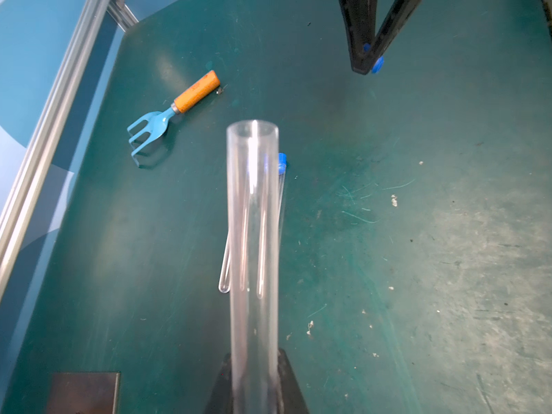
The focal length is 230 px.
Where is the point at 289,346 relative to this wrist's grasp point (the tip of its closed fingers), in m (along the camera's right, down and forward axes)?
(0.023, 0.068, 0.127)

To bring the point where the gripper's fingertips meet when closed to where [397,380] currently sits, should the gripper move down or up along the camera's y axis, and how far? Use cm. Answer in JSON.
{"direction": "down", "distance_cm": 7.3}

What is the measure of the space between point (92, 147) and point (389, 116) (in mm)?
537

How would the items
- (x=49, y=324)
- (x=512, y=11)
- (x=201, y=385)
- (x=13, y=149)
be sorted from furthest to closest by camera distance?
1. (x=13, y=149)
2. (x=49, y=324)
3. (x=512, y=11)
4. (x=201, y=385)

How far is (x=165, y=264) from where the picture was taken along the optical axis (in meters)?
0.295

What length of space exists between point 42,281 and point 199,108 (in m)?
0.406

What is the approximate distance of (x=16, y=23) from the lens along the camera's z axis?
0.387 metres

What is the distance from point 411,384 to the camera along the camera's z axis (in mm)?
184

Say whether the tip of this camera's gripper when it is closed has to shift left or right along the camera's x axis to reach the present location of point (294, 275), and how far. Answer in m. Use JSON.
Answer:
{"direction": "right", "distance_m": 0.028}

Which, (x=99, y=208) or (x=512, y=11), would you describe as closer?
(x=512, y=11)

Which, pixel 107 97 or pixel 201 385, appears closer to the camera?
pixel 201 385

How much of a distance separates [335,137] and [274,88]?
0.403ft

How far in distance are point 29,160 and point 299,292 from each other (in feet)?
1.562

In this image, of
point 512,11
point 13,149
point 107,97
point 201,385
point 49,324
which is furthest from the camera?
point 107,97

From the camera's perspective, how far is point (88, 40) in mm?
456

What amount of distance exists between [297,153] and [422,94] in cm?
13.6

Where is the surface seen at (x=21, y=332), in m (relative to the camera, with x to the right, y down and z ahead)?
(-0.439, 0.201, 0.339)

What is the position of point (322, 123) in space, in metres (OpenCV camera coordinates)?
(0.054, -0.091, 0.293)

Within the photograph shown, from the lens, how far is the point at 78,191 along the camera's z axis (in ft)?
1.384

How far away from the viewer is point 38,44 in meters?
0.411

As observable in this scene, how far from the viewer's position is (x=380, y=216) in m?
0.236

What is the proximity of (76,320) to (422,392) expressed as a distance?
44.1cm

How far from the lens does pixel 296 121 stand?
30.7 centimetres

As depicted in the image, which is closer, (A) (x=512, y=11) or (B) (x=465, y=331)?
(B) (x=465, y=331)

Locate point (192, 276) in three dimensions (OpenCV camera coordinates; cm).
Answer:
(-10.5, 8.2, 27.6)

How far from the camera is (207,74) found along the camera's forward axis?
37.0cm

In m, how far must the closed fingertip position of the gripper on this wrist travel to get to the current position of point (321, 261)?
0.156
